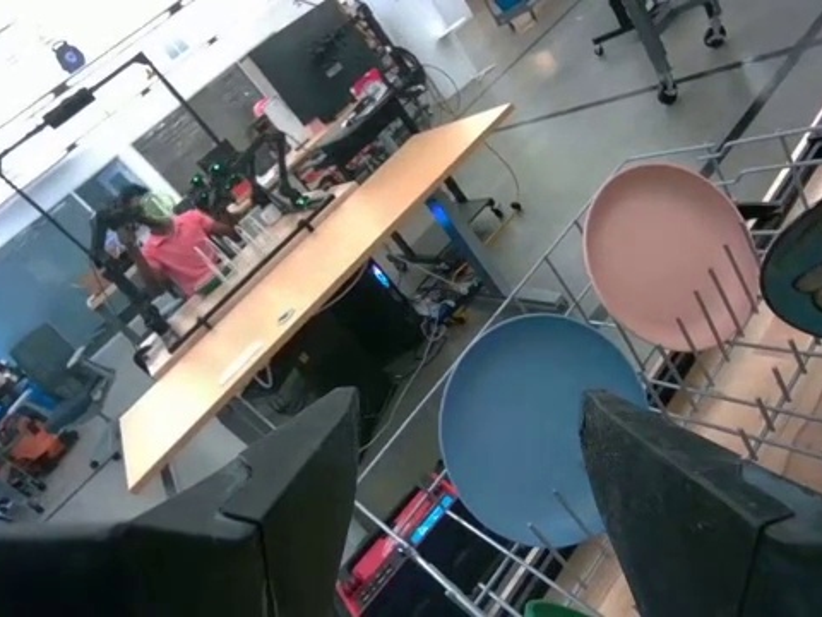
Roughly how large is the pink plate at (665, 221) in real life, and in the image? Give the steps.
True span: about 19.4 cm
Opposite edges: (638, 167), (701, 348)
Span in the image = sqrt((701 - 638)^2 + (348 - 167)^2) = 192 px
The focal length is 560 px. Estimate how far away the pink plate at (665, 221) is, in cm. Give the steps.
Depth = focal length * true span / span in the image = 560 * 19.4 / 192 = 56.6 cm
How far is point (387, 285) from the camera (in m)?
2.73
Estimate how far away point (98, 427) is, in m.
4.67
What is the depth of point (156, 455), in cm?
155.8
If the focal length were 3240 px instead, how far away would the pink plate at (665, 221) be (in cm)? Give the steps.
Depth = focal length * true span / span in the image = 3240 * 19.4 / 192 = 327.4 cm
